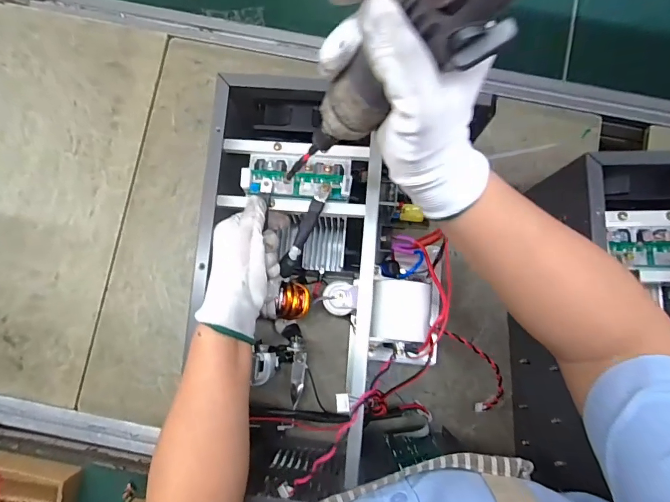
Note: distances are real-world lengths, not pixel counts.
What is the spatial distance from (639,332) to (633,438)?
77 millimetres

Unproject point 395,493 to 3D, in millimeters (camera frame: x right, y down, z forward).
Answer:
(46, 187, 294)

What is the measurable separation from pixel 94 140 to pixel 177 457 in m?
0.532

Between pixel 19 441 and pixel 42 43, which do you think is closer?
pixel 19 441

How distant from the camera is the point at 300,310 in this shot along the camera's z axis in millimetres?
482

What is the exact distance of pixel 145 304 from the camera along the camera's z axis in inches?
23.05

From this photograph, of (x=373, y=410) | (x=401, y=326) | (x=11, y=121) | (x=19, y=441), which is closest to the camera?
(x=401, y=326)

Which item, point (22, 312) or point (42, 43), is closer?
point (22, 312)

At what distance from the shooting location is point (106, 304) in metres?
0.581

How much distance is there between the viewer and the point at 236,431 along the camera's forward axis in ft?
1.074

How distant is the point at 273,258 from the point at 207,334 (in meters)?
0.111

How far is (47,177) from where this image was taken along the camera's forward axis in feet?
2.012

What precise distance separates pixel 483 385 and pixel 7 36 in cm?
92.7

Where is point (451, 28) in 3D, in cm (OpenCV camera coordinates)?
(5.3, -10.1, 19.2)

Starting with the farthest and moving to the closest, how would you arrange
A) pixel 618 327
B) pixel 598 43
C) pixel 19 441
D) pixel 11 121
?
1. pixel 598 43
2. pixel 11 121
3. pixel 19 441
4. pixel 618 327

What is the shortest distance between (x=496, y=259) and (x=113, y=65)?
25.89 inches

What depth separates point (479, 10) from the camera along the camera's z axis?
0.603 feet

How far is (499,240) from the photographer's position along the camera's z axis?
288 mm

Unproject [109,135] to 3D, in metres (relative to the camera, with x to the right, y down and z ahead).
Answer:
(-0.356, -0.178, 0.627)

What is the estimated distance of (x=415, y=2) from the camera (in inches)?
7.68

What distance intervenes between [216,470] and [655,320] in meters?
0.344

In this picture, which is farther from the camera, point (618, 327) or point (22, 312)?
point (22, 312)

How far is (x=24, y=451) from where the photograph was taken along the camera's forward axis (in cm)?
53.1
